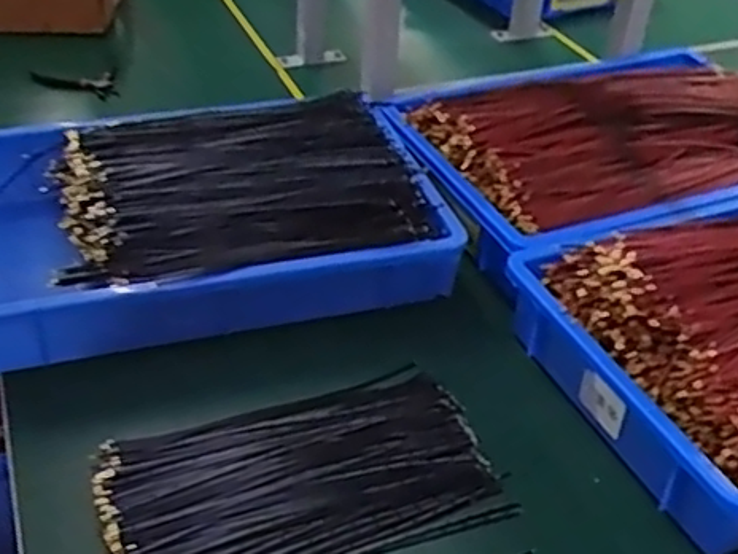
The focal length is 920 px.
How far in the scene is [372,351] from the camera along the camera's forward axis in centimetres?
77.4

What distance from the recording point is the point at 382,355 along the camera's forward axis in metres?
0.771

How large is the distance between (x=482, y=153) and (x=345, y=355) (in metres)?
0.254

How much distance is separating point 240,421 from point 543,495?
9.11 inches

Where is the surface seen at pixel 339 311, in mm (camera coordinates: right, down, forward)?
(-25, 29, 785)

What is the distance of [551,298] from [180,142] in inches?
13.46

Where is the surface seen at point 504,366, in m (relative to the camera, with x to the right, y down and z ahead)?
(0.115, 0.076, 0.778)

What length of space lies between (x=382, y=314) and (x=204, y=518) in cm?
26.4

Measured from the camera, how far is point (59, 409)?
0.685 m

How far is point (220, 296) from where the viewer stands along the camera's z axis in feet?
2.335

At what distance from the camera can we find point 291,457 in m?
0.652

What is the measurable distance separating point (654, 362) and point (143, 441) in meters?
0.378

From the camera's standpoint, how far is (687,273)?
69.3 cm

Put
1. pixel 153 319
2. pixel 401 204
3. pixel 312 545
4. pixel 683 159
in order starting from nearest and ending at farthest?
pixel 312 545 → pixel 153 319 → pixel 401 204 → pixel 683 159

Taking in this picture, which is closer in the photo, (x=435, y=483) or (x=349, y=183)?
(x=435, y=483)

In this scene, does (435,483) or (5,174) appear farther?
(5,174)

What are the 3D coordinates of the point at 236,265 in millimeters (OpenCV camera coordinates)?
(-106, -10, 728)

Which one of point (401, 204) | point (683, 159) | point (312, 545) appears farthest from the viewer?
point (683, 159)

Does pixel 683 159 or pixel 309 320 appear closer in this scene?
pixel 309 320

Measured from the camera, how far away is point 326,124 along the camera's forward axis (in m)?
0.816

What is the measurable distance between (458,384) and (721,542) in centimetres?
23.0

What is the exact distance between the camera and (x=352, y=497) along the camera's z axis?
2.100 feet

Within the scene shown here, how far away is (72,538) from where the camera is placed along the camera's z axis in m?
0.589
